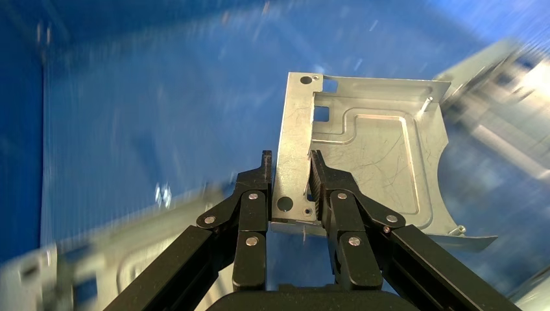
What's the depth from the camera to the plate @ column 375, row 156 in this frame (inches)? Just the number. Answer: 7.5
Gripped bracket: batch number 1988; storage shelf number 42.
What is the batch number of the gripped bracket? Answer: 1988
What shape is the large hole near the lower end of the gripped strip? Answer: The hole is round.
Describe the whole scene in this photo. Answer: A black gripper with two fingers is holding a silvery stamped bracket with holes and raised ridges. Below it is a blue surface, like the inside of a bin, where similar parts lie out of focus at the lower left and on the right.
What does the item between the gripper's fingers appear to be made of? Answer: Thin sheet metal
